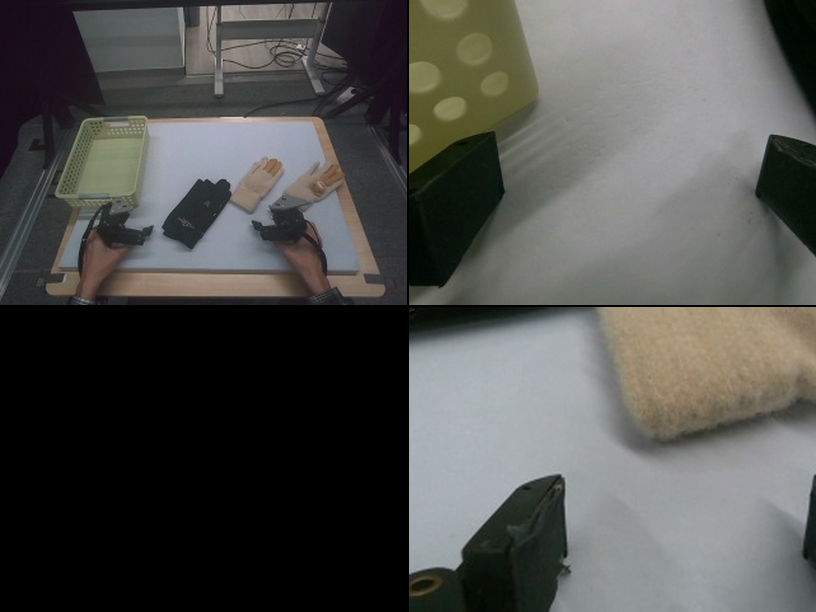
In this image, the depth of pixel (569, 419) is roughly 131 mm.
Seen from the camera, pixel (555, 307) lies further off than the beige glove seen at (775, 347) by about 49 mm.
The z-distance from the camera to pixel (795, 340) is 115 mm.
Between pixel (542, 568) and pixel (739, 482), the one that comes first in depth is pixel (542, 568).
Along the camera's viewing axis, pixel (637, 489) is 114 mm out.
